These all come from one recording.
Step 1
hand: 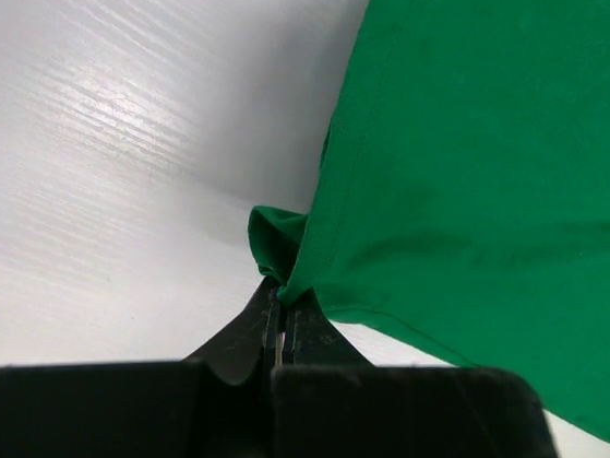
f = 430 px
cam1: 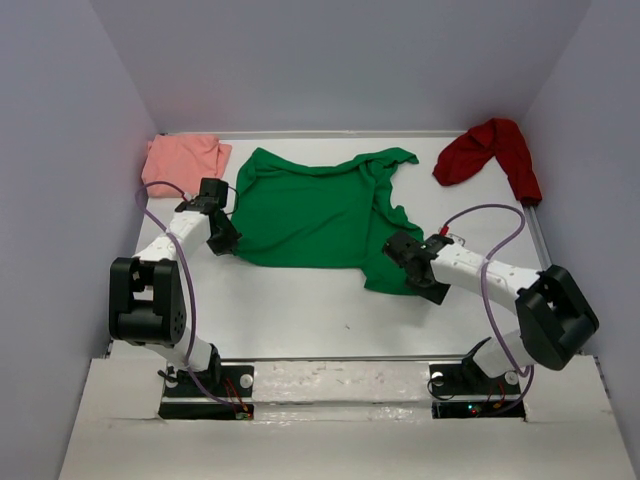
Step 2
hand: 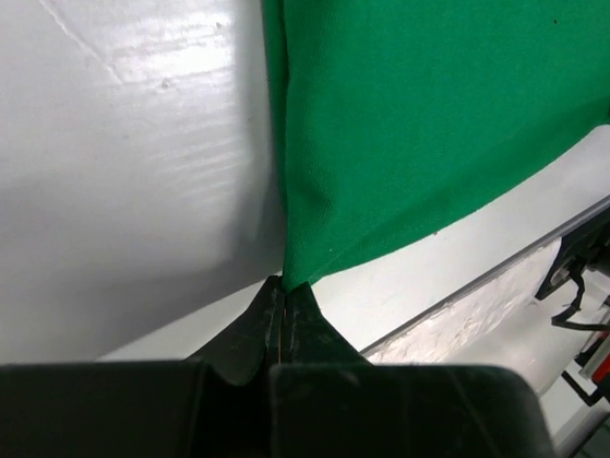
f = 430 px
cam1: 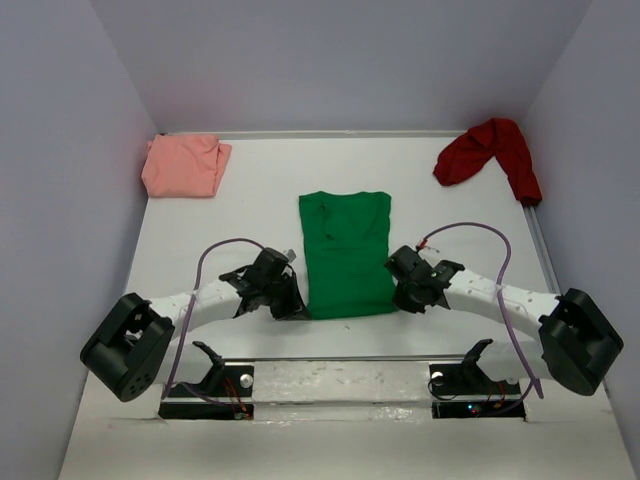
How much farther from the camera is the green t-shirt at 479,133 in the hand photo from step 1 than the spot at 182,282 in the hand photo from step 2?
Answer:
39 millimeters
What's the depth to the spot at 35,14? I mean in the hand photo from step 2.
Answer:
about 76 millimeters
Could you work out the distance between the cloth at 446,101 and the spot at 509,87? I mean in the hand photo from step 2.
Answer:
about 34 millimeters
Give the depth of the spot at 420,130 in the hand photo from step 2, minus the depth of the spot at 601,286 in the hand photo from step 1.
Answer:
-83 millimeters
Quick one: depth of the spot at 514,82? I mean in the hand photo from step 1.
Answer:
about 162 millimeters
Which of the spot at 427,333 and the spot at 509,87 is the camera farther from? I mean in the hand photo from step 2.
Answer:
the spot at 427,333
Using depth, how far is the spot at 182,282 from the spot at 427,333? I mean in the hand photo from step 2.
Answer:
about 194 millimeters
